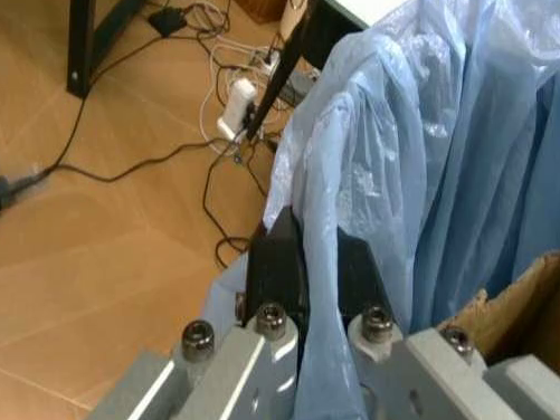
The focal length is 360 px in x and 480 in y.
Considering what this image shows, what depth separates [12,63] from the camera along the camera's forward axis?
1081mm

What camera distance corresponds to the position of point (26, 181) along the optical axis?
0.896 metres

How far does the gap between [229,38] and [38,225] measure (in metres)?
1.103

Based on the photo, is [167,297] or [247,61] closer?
[167,297]

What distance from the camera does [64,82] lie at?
3.709 feet

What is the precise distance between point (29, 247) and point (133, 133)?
42.3 cm

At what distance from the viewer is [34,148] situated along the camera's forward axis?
0.970 meters

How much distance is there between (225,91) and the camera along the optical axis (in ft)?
4.864

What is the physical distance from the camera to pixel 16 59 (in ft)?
3.587

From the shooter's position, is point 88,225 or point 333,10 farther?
point 88,225

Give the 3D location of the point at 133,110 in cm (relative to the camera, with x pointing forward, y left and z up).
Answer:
(120.6, 48.7, 25.0)

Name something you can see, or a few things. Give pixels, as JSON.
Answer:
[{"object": "puffy light-blue bag", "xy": [443, 126]}]

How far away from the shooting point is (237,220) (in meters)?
1.166

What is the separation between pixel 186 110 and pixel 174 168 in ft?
0.773

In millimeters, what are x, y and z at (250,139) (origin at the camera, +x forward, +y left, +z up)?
(1259, 98, 183)

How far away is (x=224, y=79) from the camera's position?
1.521 m

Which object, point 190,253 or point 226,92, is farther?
point 226,92

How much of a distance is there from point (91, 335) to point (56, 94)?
0.616 metres
